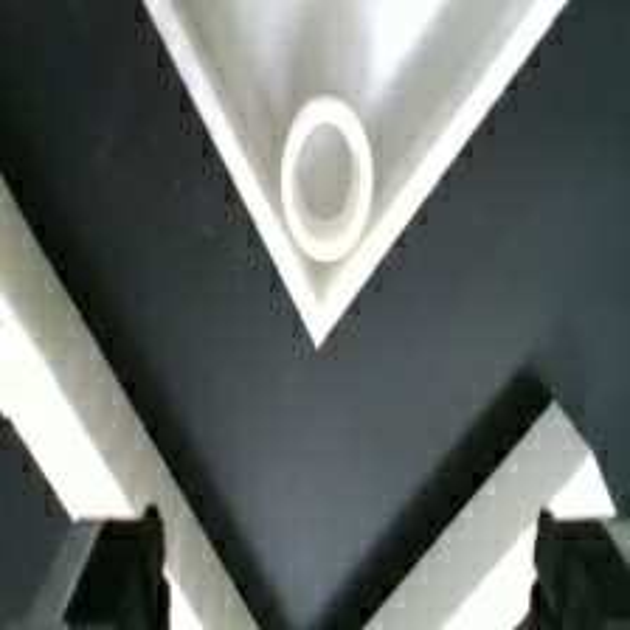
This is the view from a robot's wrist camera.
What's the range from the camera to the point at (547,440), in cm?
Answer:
approximately 19.2 centimetres
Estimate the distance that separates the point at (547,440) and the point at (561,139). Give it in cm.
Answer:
approximately 7.1 centimetres
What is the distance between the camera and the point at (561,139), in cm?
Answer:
approximately 18.4 centimetres
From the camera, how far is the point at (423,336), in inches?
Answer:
approximately 7.7 inches
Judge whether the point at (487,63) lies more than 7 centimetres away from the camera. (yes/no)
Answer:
yes
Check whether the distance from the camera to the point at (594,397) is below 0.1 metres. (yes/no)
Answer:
no
